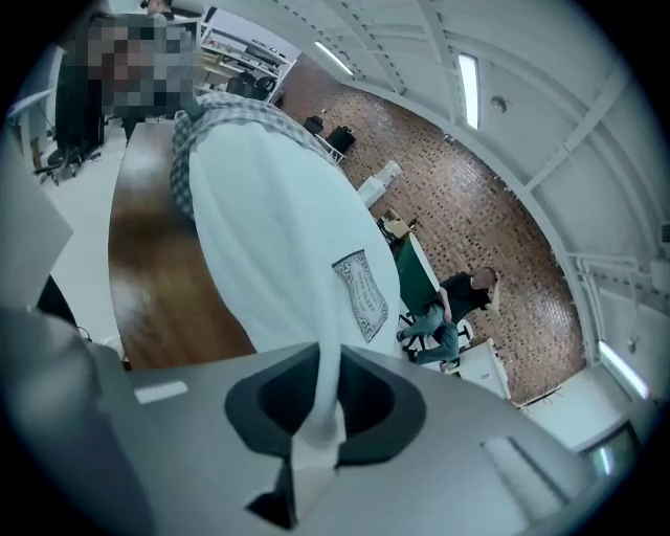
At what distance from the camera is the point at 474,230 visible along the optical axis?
7.340 feet

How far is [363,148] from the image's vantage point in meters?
3.402

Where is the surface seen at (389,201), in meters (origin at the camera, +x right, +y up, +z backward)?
(1.234, 1.320, -3.172)

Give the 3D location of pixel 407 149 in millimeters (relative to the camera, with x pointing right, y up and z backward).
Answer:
(1626, 2465, -2792)

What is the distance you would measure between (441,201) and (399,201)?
0.847 meters

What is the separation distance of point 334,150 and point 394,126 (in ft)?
5.176

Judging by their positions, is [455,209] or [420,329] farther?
[455,209]

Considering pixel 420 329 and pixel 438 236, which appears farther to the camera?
pixel 438 236

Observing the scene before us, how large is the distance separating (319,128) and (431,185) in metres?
3.538

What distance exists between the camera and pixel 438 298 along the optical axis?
5.310 feet

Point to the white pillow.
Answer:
(282,251)

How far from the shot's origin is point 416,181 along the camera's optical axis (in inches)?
109.80

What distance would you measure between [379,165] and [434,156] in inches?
48.60

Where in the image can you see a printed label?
(362,293)

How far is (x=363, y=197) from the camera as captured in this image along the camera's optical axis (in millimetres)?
3039

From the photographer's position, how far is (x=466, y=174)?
218.9 cm

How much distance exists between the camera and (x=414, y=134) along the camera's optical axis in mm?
2653

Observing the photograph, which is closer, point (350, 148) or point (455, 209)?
point (455, 209)

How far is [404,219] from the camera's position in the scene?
3.016 m
